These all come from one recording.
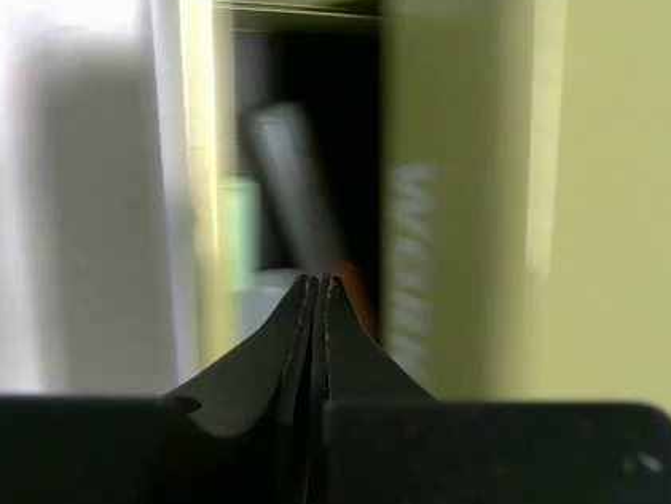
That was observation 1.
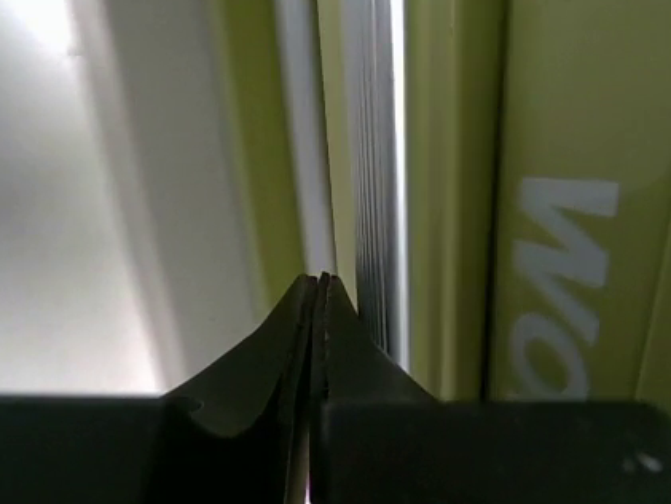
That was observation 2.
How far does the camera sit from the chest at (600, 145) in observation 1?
Approx. 18.3 centimeters
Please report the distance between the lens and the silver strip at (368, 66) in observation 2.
Approx. 11.1 centimeters
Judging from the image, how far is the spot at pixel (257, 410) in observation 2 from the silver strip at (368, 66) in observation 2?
Approx. 6.6 centimeters
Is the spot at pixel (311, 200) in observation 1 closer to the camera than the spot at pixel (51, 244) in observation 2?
No
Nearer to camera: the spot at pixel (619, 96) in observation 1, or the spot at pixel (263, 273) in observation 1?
The spot at pixel (619, 96) in observation 1
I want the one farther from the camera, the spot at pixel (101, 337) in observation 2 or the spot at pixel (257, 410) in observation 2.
The spot at pixel (101, 337) in observation 2
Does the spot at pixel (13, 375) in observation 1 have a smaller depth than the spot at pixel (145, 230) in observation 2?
No
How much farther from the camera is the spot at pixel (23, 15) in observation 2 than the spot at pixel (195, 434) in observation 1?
13.8 centimeters
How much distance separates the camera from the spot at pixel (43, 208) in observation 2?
Approx. 20.8 centimeters
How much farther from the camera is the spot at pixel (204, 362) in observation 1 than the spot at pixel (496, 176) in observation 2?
10.7 centimeters
